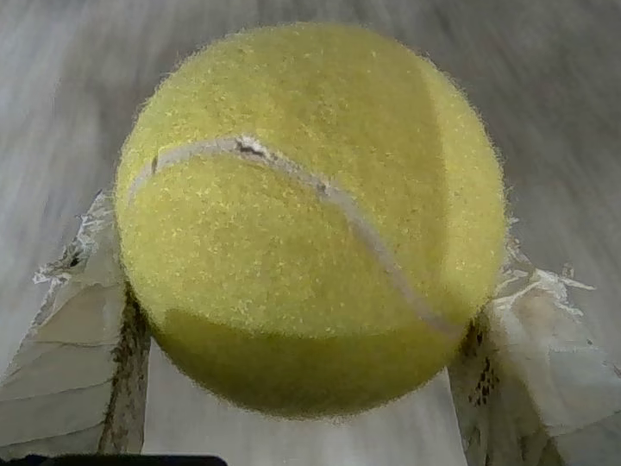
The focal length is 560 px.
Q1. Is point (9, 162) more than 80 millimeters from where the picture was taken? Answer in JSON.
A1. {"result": true}

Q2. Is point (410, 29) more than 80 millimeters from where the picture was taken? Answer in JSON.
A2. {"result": true}

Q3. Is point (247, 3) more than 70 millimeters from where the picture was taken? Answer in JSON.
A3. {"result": true}

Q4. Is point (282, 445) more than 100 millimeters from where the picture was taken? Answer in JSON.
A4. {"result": true}

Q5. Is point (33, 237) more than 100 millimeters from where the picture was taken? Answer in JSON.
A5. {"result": true}

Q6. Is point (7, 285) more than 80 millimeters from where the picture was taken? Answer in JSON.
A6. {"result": true}

